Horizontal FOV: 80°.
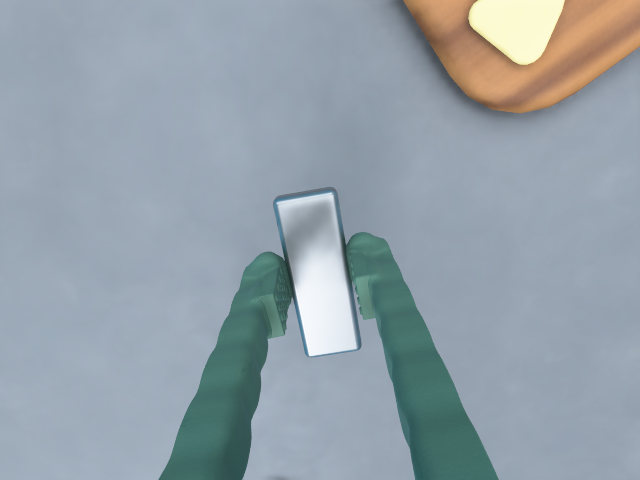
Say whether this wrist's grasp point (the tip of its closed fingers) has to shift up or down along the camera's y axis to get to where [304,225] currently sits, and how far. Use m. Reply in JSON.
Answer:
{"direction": "up", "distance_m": 0.020}

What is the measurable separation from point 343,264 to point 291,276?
0.94 inches

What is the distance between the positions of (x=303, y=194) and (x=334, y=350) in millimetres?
76

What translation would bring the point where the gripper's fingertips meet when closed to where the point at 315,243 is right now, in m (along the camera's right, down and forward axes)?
(-0.001, -0.012, -0.009)

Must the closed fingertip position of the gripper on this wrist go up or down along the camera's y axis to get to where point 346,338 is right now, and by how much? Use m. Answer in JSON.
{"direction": "down", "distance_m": 0.033}

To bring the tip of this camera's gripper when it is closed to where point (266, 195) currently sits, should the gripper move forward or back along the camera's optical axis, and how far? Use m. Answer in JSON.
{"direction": "forward", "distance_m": 0.063}

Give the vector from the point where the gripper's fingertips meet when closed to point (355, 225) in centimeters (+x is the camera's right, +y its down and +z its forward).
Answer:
(2.3, -2.3, 6.9)

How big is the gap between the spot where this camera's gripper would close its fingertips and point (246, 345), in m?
0.067

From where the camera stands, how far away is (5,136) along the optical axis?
22.4 cm

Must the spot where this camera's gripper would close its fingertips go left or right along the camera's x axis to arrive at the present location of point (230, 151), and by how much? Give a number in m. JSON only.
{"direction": "left", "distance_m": 0.053}

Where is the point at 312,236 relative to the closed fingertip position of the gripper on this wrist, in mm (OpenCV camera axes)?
(-3, -15, -10)

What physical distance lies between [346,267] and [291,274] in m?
0.025

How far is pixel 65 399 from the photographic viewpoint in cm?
28.2

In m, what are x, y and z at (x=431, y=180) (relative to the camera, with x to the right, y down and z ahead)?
(0.069, -0.037, 0.233)

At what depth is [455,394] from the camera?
7.7 cm

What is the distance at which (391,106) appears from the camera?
0.722ft

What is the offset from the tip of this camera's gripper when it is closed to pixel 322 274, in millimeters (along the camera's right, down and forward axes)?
(2, 2, -5)

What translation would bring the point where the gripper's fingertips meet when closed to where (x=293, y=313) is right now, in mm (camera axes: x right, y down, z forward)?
(-18, 37, 88)

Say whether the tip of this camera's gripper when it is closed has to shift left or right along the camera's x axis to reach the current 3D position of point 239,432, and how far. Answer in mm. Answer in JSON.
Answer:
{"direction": "left", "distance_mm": 18}

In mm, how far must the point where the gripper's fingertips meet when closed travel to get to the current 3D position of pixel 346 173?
82
